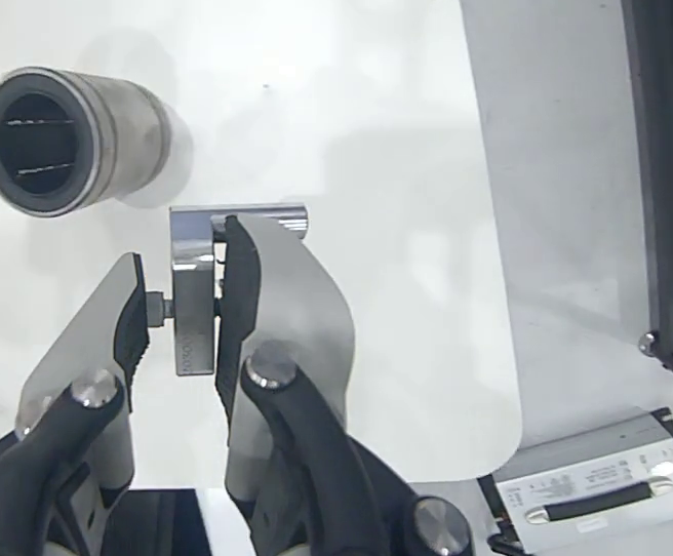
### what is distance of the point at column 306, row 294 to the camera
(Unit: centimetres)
9.9 cm.

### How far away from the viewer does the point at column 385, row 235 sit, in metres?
0.218 m.

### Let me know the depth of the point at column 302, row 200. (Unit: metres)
0.215 m.

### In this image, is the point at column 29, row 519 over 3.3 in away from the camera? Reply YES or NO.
NO.

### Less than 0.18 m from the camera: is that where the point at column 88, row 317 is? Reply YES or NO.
YES.

